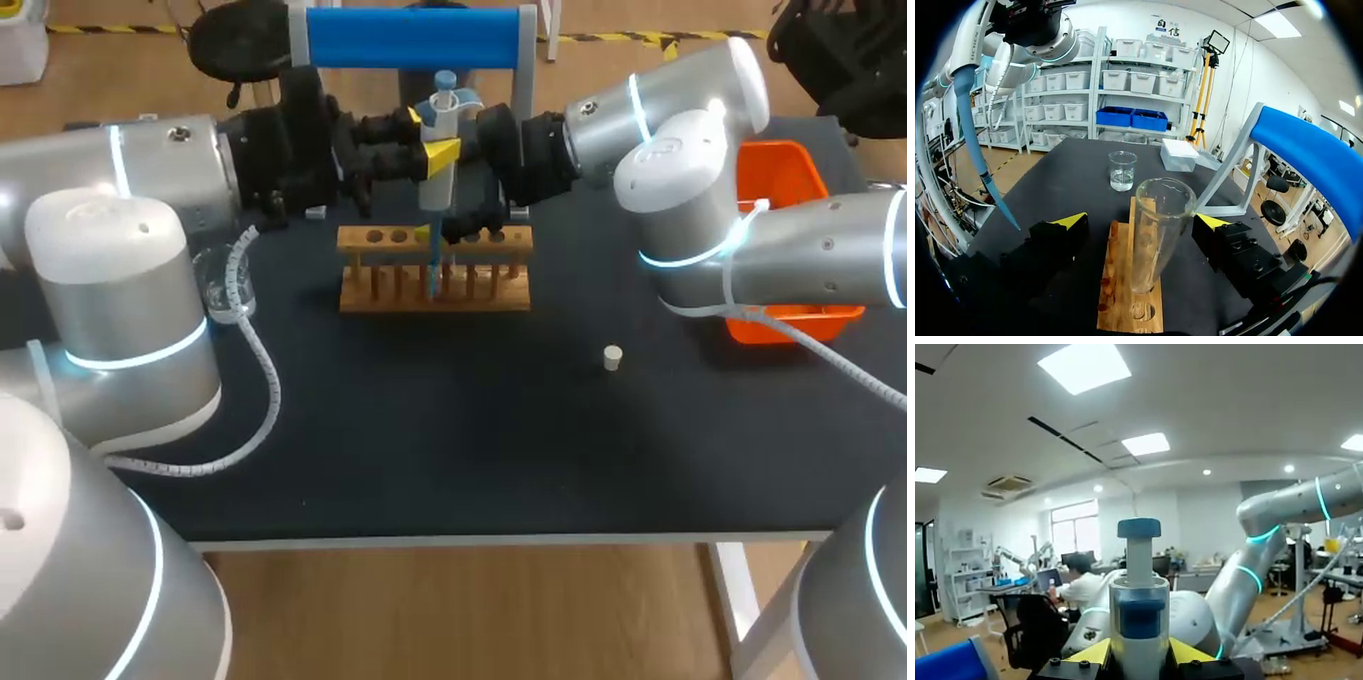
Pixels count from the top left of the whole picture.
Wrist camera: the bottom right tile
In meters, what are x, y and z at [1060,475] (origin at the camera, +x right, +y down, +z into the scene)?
(-1.491, -0.743, 4.107)

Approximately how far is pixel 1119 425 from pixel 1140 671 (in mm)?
2843

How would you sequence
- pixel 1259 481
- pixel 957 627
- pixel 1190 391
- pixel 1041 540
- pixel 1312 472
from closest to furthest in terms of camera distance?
pixel 1190 391 < pixel 957 627 < pixel 1312 472 < pixel 1259 481 < pixel 1041 540

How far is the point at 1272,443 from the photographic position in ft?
10.25

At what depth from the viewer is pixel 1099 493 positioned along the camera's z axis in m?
5.36

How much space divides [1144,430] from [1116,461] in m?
1.09

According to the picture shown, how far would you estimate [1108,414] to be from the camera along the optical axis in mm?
2364

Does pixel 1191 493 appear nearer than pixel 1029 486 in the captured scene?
No

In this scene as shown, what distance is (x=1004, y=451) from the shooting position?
2613mm

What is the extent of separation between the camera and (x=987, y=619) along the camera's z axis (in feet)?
8.52

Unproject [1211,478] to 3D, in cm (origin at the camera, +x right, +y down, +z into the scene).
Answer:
(161.7, -79.5, 487.7)

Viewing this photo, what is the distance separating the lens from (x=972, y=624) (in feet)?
9.45

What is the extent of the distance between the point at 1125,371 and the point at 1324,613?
9.916 ft

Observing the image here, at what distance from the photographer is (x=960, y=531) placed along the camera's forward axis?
142.06 inches

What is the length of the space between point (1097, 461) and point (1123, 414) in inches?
56.30

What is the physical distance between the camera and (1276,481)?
488.8 centimetres
